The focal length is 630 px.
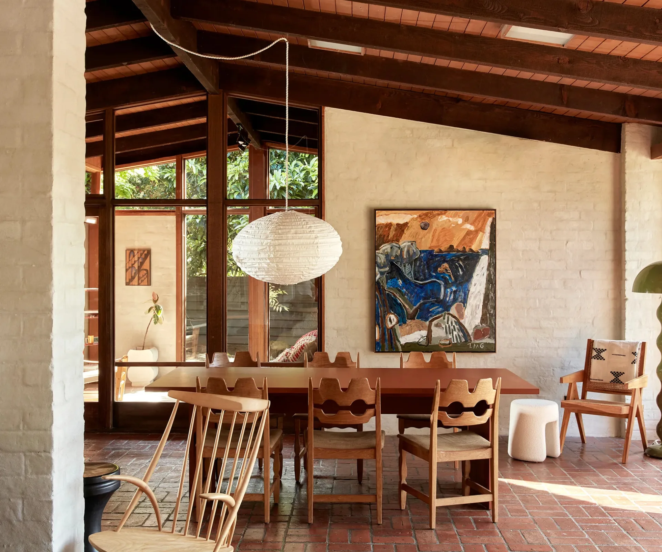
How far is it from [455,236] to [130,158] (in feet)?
11.7

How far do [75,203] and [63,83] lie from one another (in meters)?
0.53

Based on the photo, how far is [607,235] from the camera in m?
6.54

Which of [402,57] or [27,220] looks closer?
[27,220]

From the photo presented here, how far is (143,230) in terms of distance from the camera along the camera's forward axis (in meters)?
6.85

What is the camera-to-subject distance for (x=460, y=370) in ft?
17.4

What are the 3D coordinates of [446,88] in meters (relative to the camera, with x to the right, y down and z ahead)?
(1.05, -1.70, 5.75)

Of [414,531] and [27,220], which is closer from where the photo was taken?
[27,220]

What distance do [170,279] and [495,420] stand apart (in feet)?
12.9

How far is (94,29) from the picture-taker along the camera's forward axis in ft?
16.9

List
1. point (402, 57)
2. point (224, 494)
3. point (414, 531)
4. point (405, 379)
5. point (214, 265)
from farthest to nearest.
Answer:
1. point (214, 265)
2. point (402, 57)
3. point (405, 379)
4. point (414, 531)
5. point (224, 494)

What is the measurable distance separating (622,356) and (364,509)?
3118 millimetres

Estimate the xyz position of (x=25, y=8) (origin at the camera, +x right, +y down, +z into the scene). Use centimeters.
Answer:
(-131, -115, 272)

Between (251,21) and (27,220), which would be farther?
(251,21)

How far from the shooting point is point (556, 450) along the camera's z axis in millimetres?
5668

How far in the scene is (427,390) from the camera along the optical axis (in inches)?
174

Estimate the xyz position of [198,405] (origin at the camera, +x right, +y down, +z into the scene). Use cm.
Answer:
(-71, 69, 338)

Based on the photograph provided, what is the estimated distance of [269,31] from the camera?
4.95 m

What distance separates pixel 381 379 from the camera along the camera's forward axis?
15.9ft

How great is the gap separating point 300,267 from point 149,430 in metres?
3.22

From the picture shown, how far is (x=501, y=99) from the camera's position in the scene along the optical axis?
588 centimetres

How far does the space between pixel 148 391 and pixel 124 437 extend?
55cm

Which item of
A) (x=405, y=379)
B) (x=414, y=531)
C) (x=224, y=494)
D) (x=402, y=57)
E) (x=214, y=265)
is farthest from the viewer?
(x=214, y=265)
